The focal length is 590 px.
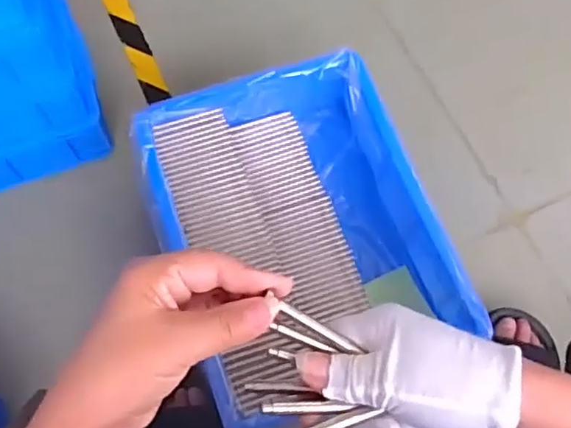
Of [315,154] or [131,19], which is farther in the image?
[131,19]

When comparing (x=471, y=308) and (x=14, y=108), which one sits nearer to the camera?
(x=471, y=308)

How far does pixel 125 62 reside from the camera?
3.256 ft

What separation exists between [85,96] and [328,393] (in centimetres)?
65.5

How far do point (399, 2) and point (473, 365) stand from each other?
2.895 feet

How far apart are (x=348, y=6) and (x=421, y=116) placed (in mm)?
255

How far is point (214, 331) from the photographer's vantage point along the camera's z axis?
30.8 centimetres

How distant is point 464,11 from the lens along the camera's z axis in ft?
3.236

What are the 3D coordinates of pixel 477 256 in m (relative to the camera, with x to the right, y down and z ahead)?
(0.307, 0.068, 0.944)

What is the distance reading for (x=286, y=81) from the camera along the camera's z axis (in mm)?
736

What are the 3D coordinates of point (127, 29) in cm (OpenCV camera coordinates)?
(-27.7, -32.5, 102.6)

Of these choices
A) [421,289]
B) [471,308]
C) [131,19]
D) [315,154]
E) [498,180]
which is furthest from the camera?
[131,19]

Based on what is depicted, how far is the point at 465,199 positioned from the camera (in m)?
0.950

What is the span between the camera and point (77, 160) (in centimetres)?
90.7

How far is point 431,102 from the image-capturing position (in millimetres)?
1010

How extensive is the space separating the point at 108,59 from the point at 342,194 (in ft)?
1.605

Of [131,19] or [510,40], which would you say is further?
[131,19]

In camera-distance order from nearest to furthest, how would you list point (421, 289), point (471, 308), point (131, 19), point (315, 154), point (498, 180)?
point (471, 308) → point (421, 289) → point (315, 154) → point (498, 180) → point (131, 19)

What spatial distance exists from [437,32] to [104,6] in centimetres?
58.9

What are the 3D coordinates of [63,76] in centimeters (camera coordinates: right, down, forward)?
(-28.6, -17.8, 75.5)

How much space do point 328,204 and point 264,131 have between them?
12.8 centimetres

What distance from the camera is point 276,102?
831 millimetres

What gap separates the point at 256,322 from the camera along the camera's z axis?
316mm
